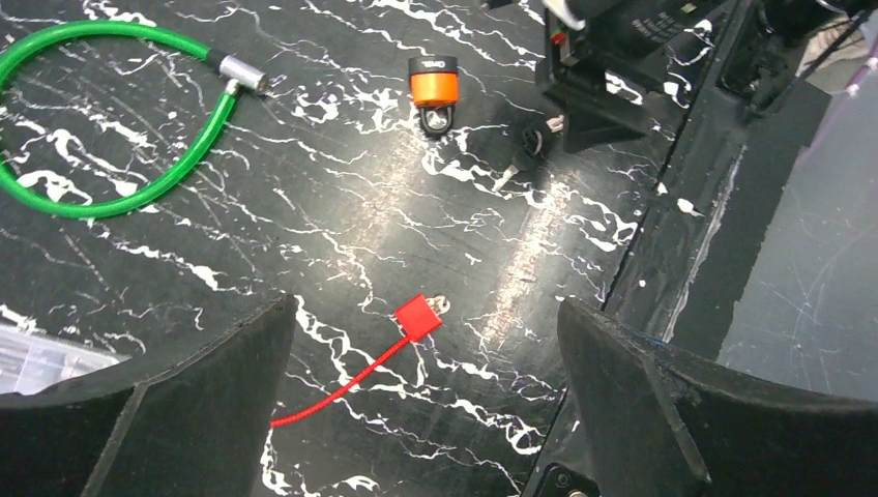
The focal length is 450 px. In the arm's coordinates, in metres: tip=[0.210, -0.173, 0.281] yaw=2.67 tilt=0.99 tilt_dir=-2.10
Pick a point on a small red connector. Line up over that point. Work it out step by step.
Small red connector: at (418, 320)
Spot straight below the gripper: (403, 303)
Gap right in the image ≈ 0.013 m
Gap up in the image ≈ -0.015 m
Image right, in the arm's axes = (cos(yaw), sin(yaw)) = (cos(2.67), sin(2.67)) = (-0.891, 0.454)
Image up, in the arm's axes = (-sin(yaw), cos(yaw)) = (-0.454, -0.891)
Move = gap right × image right + gap up × image up = 0.013 × (-0.891, 0.454) + (-0.015) × (-0.454, -0.891) = (-0.005, 0.019) m
Goal = tip + move = (0.210, -0.173) + (-0.005, 0.019) = (0.205, -0.154) m
Length of the move = √((-0.005)² + 0.019²) = 0.01965 m
Already lined up (within 0.02 m)? 0.01965 < 0.02, so yes
